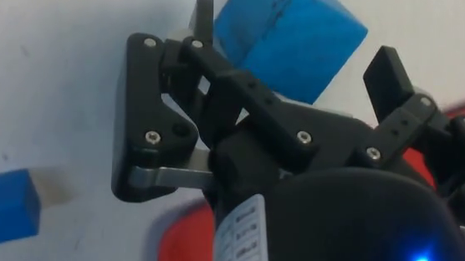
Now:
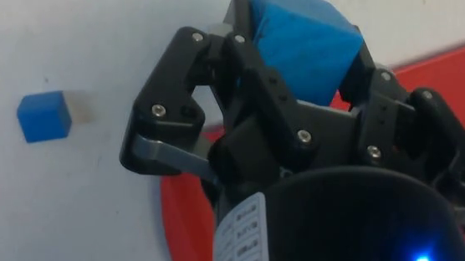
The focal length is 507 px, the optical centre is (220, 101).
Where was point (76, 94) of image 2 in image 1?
[45, 171]
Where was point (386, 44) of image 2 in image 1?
[431, 90]
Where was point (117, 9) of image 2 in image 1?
[103, 66]
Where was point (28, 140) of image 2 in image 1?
out of view
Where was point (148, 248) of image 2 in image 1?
out of view
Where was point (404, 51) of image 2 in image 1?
[449, 96]
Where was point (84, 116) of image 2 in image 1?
[58, 194]
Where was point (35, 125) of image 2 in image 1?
out of view
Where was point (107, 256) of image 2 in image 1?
out of view
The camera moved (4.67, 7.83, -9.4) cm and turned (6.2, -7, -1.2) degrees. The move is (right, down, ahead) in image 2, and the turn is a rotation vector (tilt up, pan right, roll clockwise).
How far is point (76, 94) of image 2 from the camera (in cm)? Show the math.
In image 1: (45, 171)
Lens distortion: small
With the camera's turn undone = (45, 171) rotated by (-6.2, 7, 1.2) degrees = (107, 222)
Shift in y = 222 - 94 = 128 px
Pixels from centre = 222 - 101 = 121 px
Depth = (focal length · move down - pixels from centre · move ahead) / shift = (507 · 7.83 - 121 · (-9.4)) / 128 = (3969.81 - (-1137.4)) / 128 = 5107.21 / 128 = 39.9 cm
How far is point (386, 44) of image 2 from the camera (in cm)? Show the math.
In image 1: (431, 90)
Lens distortion: small
With the camera's turn undone = (431, 90) rotated by (-6.2, 7, 1.2) degrees = (509, 151)
Shift in x = 509 - 386 = 123 px
Pixels from centre = 509 - 220 = 289 px
Depth = (focal length · move right - pixels from centre · move ahead) / shift = (507 · 4.67 - 289 · (-9.4)) / 123 = (2367.69 - (-2716.6)) / 123 = 5084.29 / 123 = 41.3 cm
